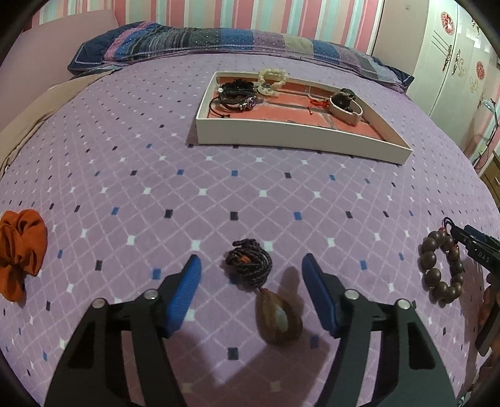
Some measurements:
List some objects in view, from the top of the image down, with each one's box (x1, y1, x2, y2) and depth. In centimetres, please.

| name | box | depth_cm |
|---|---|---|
| white shallow box | [196, 72, 412, 164] | 20.4 |
| black cord bracelet | [209, 87, 257, 118] | 28.2 |
| red string bracelet | [308, 95, 328, 115] | 34.0 |
| brown pendant necklace | [226, 239, 303, 345] | 9.9 |

